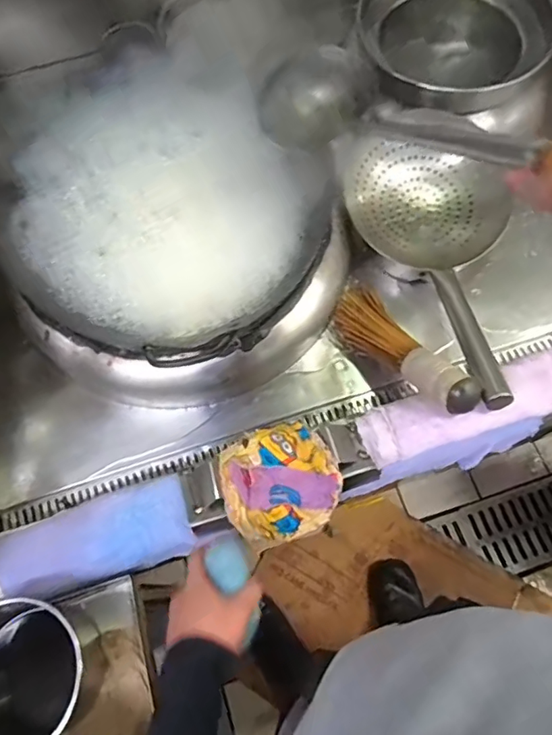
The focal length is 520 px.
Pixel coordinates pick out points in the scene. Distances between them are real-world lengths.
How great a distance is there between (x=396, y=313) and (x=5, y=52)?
1.010 metres

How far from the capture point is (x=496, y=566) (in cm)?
137.0

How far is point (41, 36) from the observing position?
3.702 feet

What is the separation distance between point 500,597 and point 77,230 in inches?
51.51

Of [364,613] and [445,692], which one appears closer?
[445,692]

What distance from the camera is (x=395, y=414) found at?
2.114 feet

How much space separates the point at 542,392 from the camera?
25.96 inches

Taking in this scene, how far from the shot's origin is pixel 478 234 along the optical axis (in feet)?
2.697

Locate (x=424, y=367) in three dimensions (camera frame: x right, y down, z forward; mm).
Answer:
(186, 0, 653)

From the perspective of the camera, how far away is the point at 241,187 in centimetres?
72.4

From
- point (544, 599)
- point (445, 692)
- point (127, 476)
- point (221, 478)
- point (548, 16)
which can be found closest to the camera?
point (445, 692)

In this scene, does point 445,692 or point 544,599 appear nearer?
point 445,692

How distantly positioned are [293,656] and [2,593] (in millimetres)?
880

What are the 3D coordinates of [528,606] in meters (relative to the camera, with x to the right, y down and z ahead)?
(0.640, 0.607, 1.319)

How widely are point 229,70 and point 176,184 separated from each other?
0.160 metres

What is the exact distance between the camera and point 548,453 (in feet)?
4.928

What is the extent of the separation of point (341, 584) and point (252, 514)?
2.772 ft

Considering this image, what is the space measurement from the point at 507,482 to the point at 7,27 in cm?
163.0

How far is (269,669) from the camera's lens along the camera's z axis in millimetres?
1281

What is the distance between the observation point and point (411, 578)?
1.320m

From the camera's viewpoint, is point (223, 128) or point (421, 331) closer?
point (223, 128)

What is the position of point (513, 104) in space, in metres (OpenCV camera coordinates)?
(0.434, -0.480, 0.949)

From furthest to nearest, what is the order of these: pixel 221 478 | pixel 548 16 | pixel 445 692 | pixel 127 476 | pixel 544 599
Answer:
pixel 544 599 > pixel 548 16 > pixel 127 476 > pixel 221 478 > pixel 445 692
